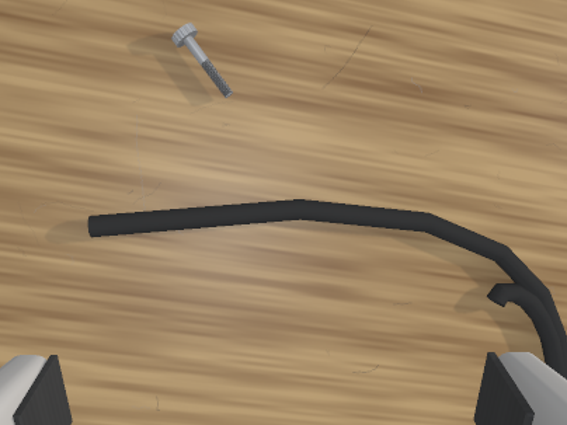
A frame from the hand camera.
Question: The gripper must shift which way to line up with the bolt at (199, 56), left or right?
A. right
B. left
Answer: B

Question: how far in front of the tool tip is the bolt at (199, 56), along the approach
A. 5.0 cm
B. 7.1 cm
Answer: B

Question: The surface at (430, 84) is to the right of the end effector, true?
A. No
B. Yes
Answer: B

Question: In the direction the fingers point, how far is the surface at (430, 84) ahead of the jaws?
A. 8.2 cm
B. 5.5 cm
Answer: A

